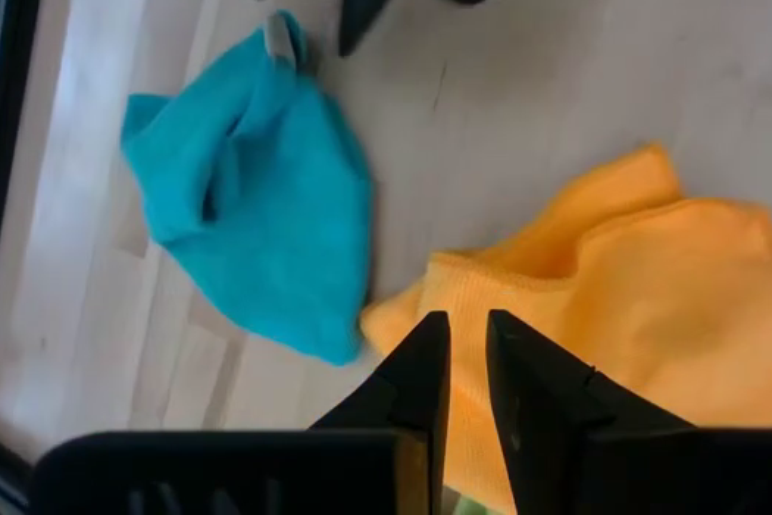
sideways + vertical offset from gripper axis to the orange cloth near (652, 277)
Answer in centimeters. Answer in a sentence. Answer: The alignment correction needed for the orange cloth near (652, 277) in gripper coordinates is 8.6 centimetres right and 2.0 centimetres down.
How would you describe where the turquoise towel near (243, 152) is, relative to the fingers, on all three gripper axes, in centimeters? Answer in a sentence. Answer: The gripper-frame move from the fingertips to the turquoise towel is 10.0 centimetres left, 2.2 centimetres up and 14.7 centimetres forward.
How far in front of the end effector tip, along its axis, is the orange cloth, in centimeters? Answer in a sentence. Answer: Projected onto the approach axis, the distance from the fingertips to the orange cloth comes to 8.5 centimetres.
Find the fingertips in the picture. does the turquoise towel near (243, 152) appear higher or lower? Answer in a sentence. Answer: The turquoise towel near (243, 152) is higher in the picture.
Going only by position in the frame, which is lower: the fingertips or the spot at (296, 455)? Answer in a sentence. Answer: In the frame, the spot at (296, 455) appears lower than the fingertips.
